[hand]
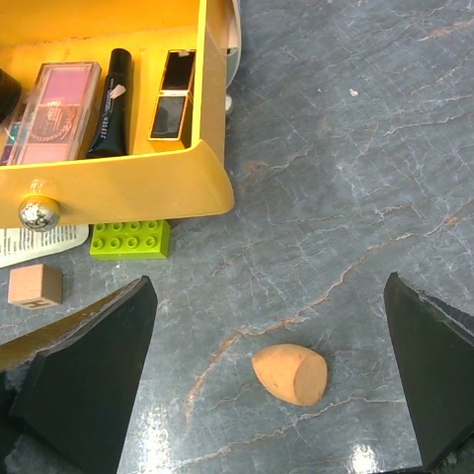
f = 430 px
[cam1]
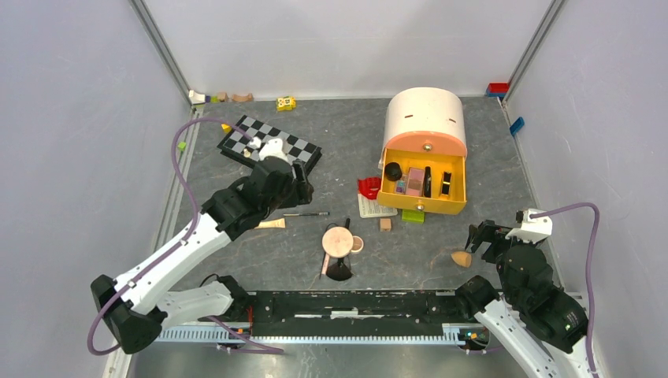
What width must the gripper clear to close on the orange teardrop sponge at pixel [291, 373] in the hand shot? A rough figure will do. Width-wise, the orange teardrop sponge at pixel [291, 373] in the hand shot comes in at 4 centimeters.
